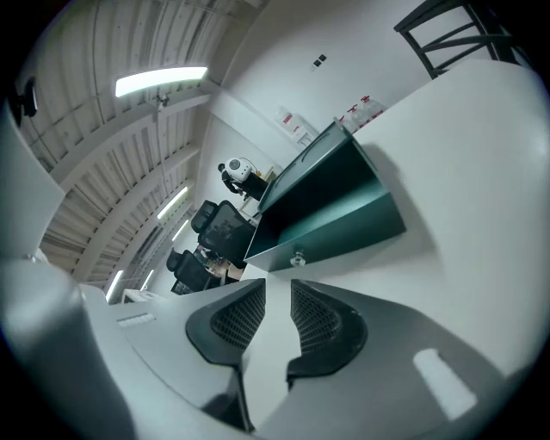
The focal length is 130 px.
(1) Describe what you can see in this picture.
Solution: A tilted wide-angle view shows a gripper's two open jaws in front of a dark green box with a small metal knob on a white table, with office chairs and a lit, ribbed ceiling in the background.
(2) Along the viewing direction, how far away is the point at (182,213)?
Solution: 4.17 m
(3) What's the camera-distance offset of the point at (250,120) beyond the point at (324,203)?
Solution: 1.74 m
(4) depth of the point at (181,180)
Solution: 3.49 m
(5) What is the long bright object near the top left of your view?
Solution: It is a ceiling light.
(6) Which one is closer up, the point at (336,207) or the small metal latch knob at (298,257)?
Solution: The small metal latch knob
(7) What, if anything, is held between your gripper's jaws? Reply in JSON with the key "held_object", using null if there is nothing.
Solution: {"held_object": null}
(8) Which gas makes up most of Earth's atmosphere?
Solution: Nitrogen
